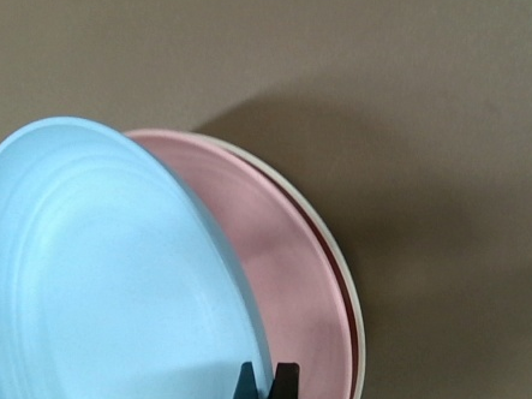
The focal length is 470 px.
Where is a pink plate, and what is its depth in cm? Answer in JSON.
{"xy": [288, 252], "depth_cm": 21.0}
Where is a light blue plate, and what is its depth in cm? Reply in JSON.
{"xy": [107, 320], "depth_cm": 20.0}
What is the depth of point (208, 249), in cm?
16.8
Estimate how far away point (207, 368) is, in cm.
18.0
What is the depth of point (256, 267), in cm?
22.0
